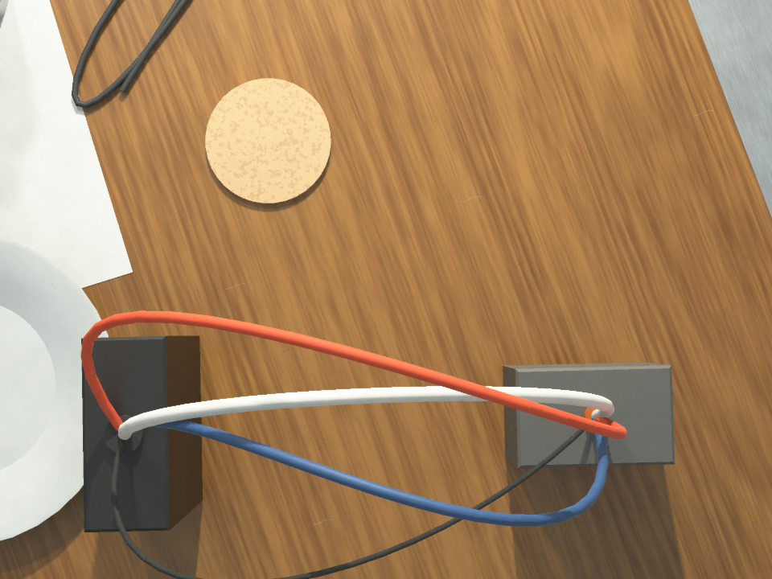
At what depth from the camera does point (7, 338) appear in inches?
35.05

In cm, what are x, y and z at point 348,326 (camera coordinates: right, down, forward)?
(-2.8, 2.8, 89.5)

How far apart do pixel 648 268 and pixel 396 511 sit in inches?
10.17

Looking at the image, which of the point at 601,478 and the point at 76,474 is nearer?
the point at 601,478

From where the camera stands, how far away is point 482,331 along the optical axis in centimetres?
89.5

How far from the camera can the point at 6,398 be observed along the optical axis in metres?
0.889

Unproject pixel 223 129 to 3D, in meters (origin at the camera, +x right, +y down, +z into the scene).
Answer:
(-0.120, -0.119, 0.897)

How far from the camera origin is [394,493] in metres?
0.598

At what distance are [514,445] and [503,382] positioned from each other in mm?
73

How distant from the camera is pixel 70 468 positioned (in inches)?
34.47

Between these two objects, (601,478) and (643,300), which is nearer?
(601,478)

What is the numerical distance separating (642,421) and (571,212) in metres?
0.177

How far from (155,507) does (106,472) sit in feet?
0.122

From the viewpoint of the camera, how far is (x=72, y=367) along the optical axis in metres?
0.884

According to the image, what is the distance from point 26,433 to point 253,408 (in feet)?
1.031

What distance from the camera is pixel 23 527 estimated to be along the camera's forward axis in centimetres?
87.0

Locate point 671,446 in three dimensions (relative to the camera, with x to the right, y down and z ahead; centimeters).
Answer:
(18.9, 10.4, 80.2)

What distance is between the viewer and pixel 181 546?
2.917 feet

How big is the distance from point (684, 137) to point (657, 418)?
22.6 centimetres

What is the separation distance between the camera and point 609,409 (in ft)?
2.431
